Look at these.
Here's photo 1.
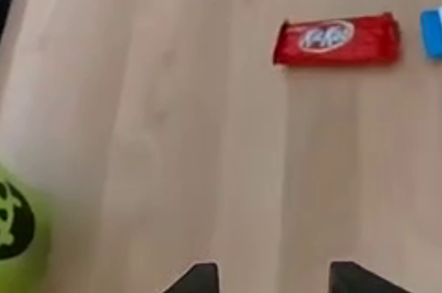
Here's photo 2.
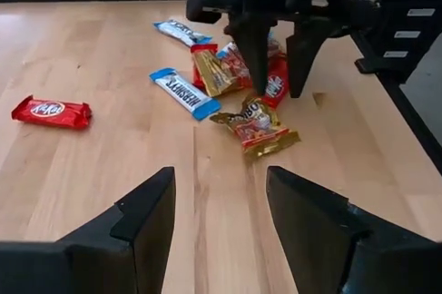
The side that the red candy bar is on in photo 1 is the right.
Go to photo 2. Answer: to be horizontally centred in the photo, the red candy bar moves right.
